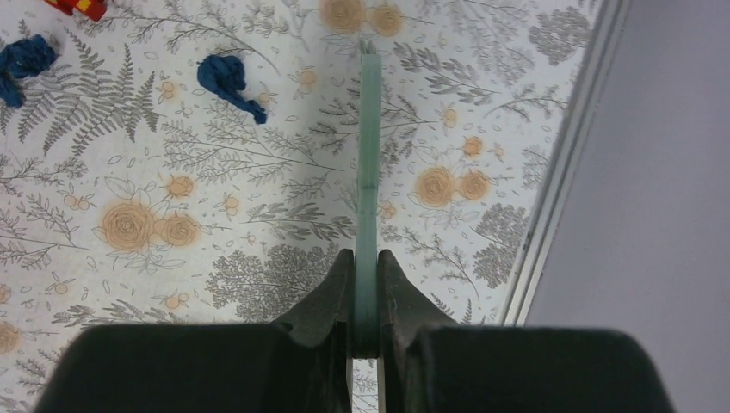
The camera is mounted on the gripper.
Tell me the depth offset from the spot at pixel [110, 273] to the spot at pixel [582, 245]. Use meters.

Subtracting the depth of the spot at pixel [110, 273] from that of the spot at pixel [582, 245] gives 0.077 metres.

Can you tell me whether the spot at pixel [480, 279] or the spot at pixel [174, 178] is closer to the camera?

Comparing the spot at pixel [480, 279] and the spot at pixel [174, 178], the smaller distance from the camera belongs to the spot at pixel [174, 178].

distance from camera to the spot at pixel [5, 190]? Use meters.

The camera sees the spot at pixel [5, 190] at a depth of 0.298 metres.

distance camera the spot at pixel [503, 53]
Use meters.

From the viewpoint of this photo, the spot at pixel [503, 53] is 0.361 metres away.

